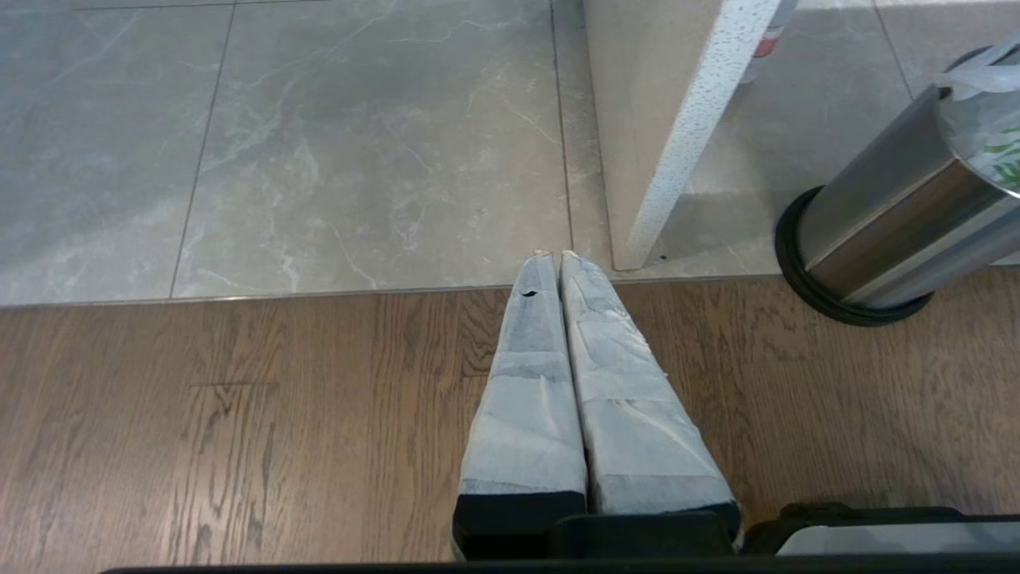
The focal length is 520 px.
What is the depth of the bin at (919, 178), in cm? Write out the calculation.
Real size ≈ 19.1 cm
Opposite edges: (881, 133), (992, 262)
Size in pixels = √((992 - 881)² + (262 - 133)²) = 170 px
Distance = focal length · real size / size in pixels = 520 · 19.1 / 170 = 58.4 cm
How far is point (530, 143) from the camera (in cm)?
91.0
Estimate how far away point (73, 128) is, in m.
0.934
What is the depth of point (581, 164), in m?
0.892
